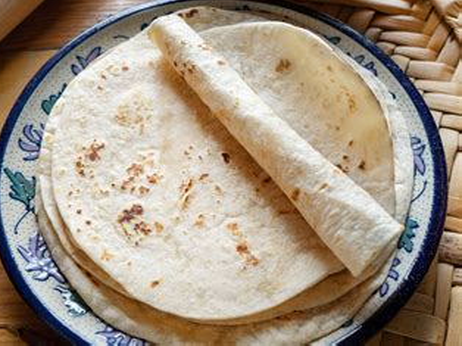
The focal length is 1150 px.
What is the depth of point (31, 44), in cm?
78.1
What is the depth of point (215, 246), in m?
0.619
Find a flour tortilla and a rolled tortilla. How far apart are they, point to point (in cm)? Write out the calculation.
Flour tortilla: pixel (303, 298), depth ≈ 59.4 cm
Rolled tortilla: pixel (281, 150), depth ≈ 62.2 cm
Offset across the image ≈ 7.6 cm
Depth offset = 62.2 − 59.4 = 2.8 cm
Straight-line distance = √(offset across the image² + depth offset²) = √(7.6² + 2.8²) = 8.1 cm
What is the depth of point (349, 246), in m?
0.584
